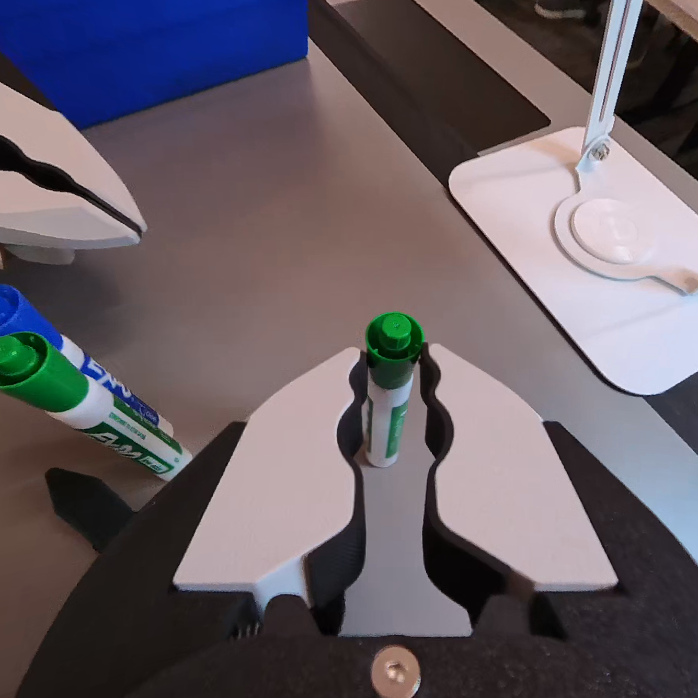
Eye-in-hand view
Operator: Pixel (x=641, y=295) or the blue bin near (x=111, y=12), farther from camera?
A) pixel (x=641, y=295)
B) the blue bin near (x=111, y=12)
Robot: B) the blue bin near (x=111, y=12)
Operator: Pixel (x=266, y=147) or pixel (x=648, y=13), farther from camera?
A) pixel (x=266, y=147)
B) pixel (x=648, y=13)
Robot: B) pixel (x=648, y=13)
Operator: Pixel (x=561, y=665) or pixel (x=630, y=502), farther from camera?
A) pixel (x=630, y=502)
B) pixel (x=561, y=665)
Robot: A) pixel (x=630, y=502)
